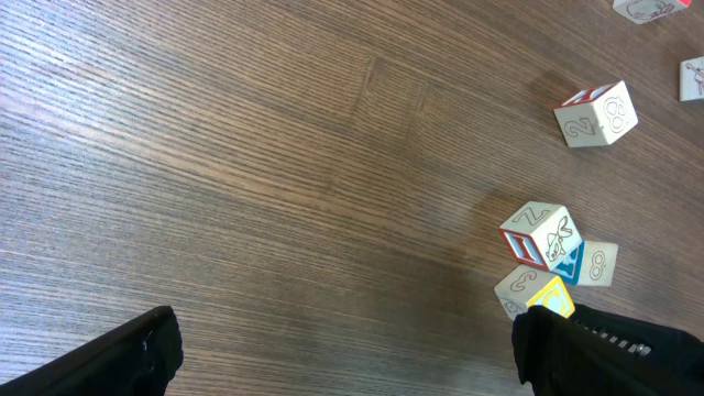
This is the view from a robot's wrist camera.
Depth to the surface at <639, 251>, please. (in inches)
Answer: 11.0
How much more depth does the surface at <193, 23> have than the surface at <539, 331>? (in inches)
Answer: 3.4
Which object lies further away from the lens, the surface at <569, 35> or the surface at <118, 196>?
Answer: surface at <569, 35>
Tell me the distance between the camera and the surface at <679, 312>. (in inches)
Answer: 11.9
